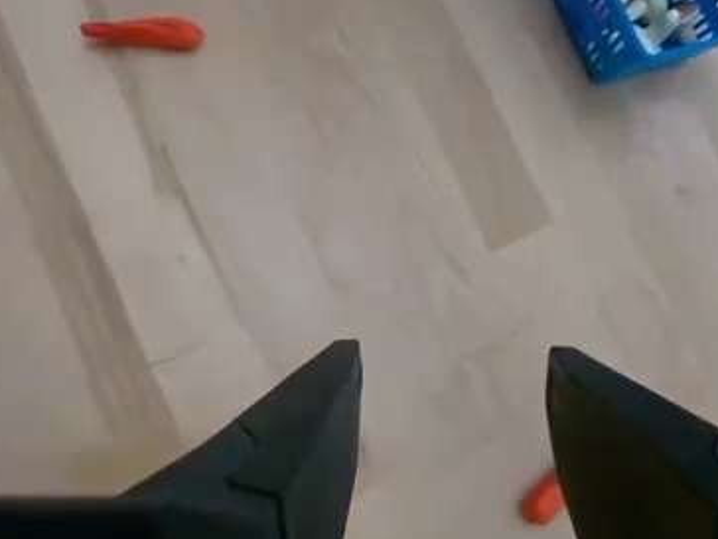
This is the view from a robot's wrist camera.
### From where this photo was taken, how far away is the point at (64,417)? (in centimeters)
29 centimeters

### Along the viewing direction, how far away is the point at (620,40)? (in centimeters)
36 centimeters

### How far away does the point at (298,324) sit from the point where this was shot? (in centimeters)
32 centimeters

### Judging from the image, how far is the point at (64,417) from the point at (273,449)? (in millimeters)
256 millimeters

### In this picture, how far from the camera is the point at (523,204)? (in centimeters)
37 centimeters

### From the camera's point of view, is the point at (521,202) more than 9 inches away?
yes

